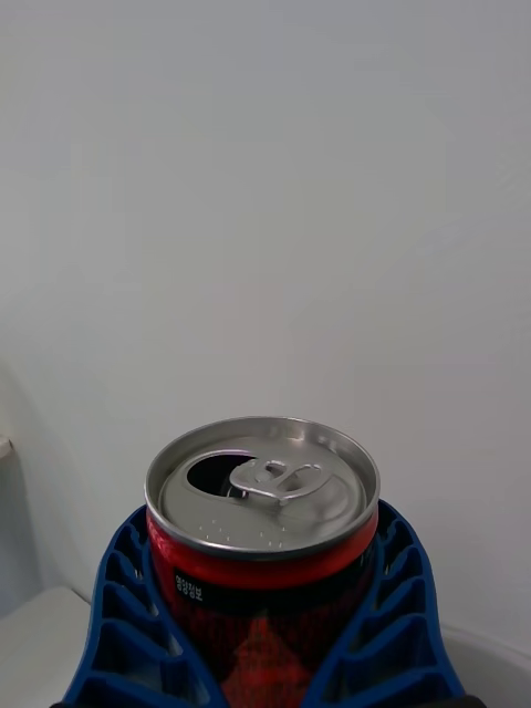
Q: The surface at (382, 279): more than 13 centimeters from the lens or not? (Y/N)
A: Y
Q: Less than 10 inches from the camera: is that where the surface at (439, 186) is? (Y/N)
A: Y
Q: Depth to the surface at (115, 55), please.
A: 30.0 centimeters
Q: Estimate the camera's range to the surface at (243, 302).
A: 29.3 centimeters
